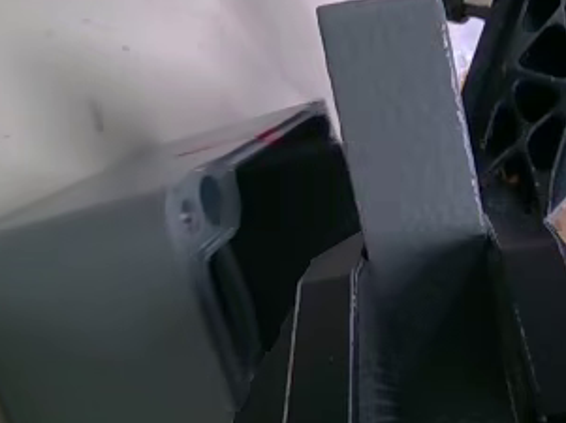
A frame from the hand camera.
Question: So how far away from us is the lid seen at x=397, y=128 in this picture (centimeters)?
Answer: 8.8

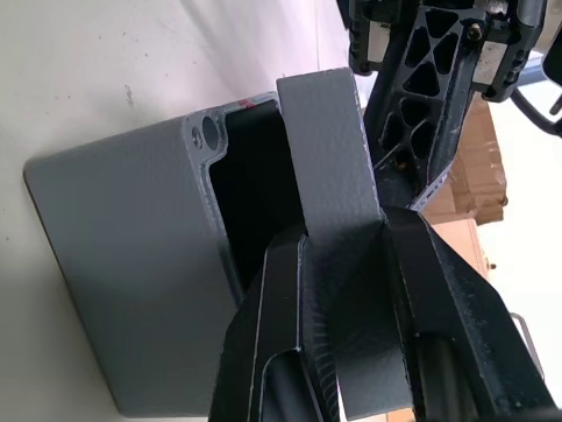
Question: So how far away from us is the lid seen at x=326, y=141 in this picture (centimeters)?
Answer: 9.0

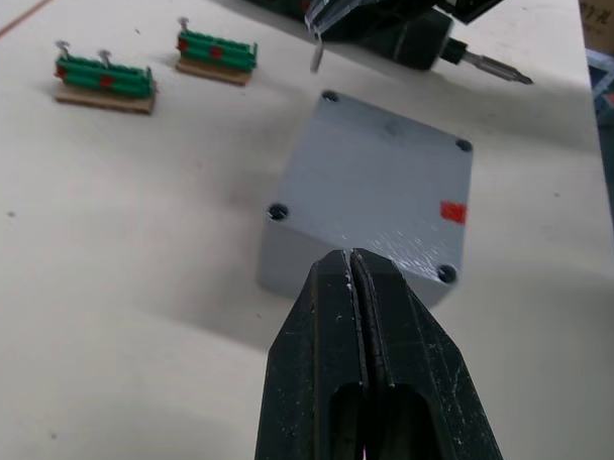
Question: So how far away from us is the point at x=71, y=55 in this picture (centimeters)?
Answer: 20.5

